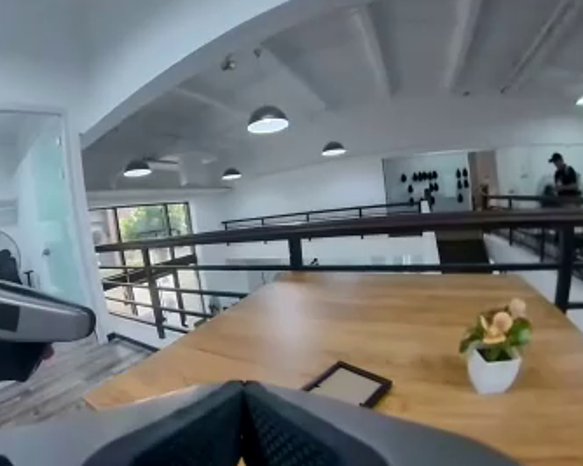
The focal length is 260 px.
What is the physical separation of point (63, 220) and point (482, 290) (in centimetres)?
311.7

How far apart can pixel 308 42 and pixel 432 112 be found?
314.9 centimetres

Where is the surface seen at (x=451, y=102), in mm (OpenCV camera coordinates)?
(3332, -2684, 4939)

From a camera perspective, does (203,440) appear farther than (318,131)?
No

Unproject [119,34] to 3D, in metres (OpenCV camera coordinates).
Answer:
(-1.425, -1.825, 1.741)

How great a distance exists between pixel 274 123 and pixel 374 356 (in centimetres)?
301.3

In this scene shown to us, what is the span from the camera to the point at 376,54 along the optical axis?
384.7 cm

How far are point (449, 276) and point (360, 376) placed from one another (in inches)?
28.68

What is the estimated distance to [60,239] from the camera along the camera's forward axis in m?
2.08

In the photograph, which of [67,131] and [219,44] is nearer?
[219,44]

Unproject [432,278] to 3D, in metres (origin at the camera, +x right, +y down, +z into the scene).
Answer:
(0.536, 0.163, 0.961)

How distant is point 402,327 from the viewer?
620mm

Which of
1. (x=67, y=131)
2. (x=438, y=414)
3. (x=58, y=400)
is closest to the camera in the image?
(x=438, y=414)

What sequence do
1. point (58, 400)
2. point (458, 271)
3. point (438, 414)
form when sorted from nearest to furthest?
point (438, 414), point (458, 271), point (58, 400)

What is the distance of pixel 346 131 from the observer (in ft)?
18.82

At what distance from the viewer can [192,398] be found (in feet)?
0.25

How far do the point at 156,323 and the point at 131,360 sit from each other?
15.46 inches

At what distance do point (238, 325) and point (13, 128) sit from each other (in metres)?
2.97

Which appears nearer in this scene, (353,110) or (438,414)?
(438,414)

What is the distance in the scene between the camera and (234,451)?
80mm

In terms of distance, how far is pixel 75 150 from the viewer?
6.456ft

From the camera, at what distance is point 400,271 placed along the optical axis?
115.0 cm

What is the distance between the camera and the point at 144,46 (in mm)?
1620
